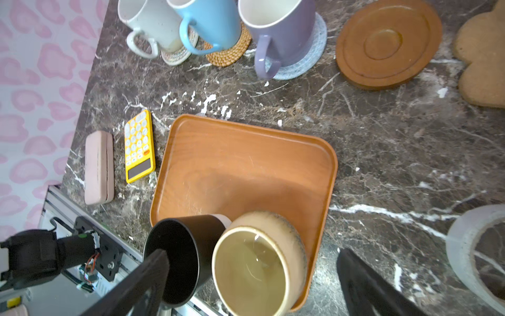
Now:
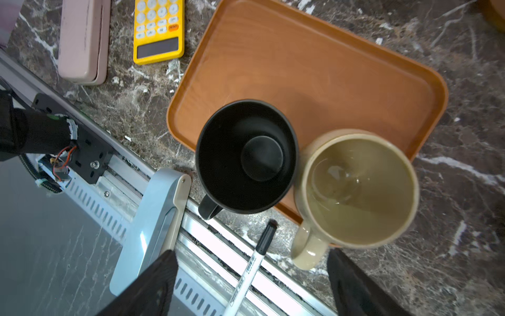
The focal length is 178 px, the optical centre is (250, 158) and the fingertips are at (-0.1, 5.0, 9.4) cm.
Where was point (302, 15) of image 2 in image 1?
[222, 122]
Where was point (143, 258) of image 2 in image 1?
out of view
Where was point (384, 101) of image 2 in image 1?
[295, 168]
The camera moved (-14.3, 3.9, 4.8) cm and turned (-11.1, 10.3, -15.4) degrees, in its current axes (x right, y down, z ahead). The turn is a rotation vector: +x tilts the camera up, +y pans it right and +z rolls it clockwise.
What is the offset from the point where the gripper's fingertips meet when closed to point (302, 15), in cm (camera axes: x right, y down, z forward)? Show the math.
Same point in image 1: (222, 122)
Lens distortion: small
Corrected for the turn = (222, 122) rotated by (11.1, -10.3, 15.4) degrees = (202, 70)
Shift in x = 202 − 302 = -100 px
Pixels from centre = 202 − 250 = -48 px
Depth = (focal length × move right − pixels from centre × move ahead) / shift = (178 × (-14.3) − (-48) × 4.8) / (-100) = (-2545.4 − (-230.4)) / (-100) = -2315 / (-100) = 23.1 cm
Right of the camera ≈ 6.8 cm
Down from the camera ≈ -17.4 cm
Offset = (right, down, depth) − fingertips = (6.8, -17.4, 23.1) − (-0.1, 5.0, 9.4) = (6.9, -22.4, 13.7) cm
Would the fingertips close on that exact spot? no
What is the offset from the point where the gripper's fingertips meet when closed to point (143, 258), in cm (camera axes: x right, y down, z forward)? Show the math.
Same point in image 1: out of view, so can't triangulate
Depth by eye ≈ 21.3 cm
Right of the camera ≈ -12.9 cm
Down from the camera ≈ 11.3 cm
Offset = (right, down, depth) − fingertips = (-12.9, 11.3, 21.3) − (-0.1, 5.0, 9.4) = (-12.8, 6.3, 11.9) cm
Would the fingertips close on that exact spot? no
